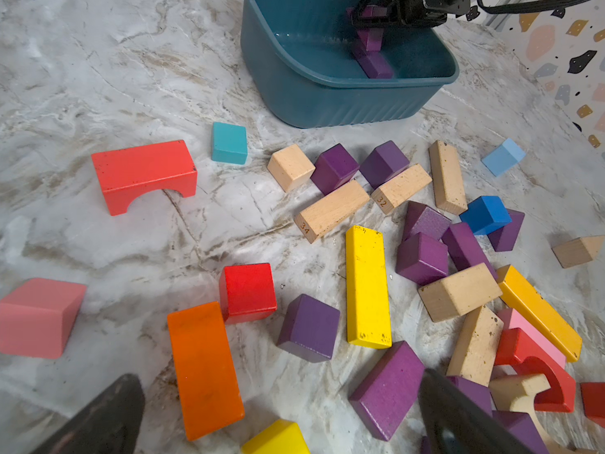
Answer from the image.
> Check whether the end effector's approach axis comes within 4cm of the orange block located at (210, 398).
no
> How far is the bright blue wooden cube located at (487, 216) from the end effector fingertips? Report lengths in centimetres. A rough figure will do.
28cm
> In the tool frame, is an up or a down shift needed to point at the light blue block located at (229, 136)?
up
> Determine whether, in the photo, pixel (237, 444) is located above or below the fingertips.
below
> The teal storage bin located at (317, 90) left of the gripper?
no
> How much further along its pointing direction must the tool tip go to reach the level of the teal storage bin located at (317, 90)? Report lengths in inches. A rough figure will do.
8in
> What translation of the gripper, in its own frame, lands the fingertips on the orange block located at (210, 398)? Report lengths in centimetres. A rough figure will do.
left: 4cm, down: 5cm, forward: 3cm
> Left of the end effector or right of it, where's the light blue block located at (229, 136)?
left
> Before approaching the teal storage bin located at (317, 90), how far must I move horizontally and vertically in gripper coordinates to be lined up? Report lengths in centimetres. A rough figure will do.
right: 3cm, up: 8cm
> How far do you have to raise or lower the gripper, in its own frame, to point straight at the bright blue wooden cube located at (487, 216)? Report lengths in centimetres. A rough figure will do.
down: 3cm
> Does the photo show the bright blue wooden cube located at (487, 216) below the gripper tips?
no
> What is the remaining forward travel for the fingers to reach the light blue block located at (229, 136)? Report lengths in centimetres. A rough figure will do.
17cm
